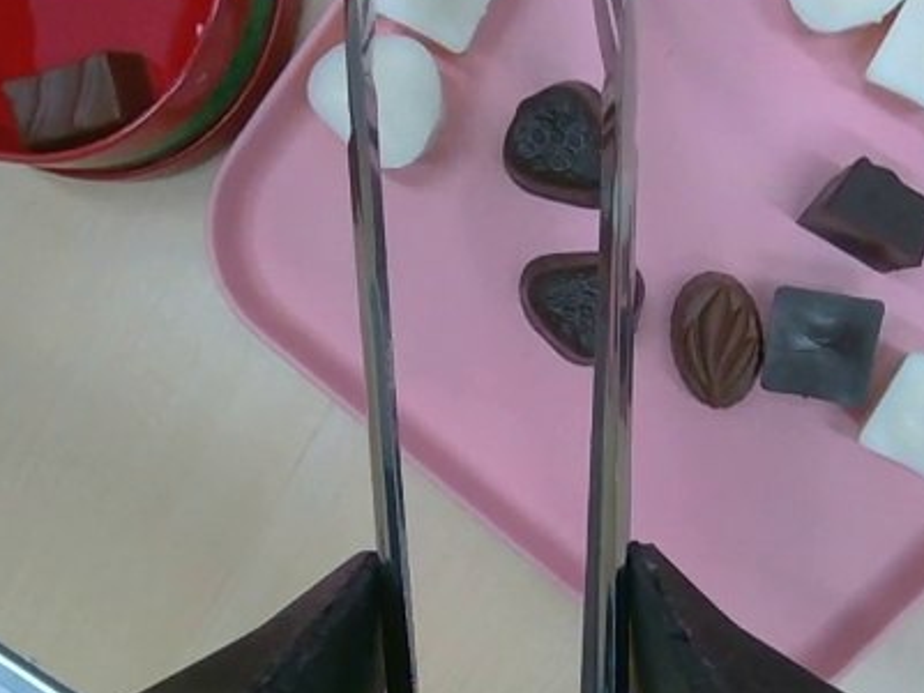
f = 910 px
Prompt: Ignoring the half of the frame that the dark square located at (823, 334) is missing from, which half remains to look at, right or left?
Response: right

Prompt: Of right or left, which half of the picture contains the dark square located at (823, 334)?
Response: right

